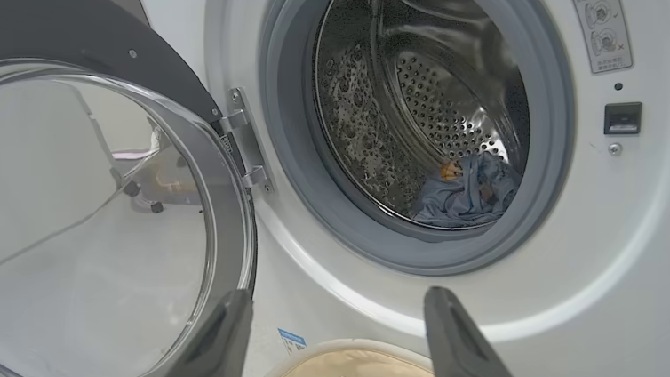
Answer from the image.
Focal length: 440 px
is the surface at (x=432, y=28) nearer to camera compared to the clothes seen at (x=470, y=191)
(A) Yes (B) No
B
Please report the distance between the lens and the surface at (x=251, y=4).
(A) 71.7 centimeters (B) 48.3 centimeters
B
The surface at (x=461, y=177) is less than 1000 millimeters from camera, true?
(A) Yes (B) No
A
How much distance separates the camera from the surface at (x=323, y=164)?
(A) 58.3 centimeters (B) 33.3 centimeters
A
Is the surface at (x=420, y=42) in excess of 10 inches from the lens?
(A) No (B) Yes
B
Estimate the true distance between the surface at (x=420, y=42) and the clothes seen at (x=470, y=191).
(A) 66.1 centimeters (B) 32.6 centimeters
B
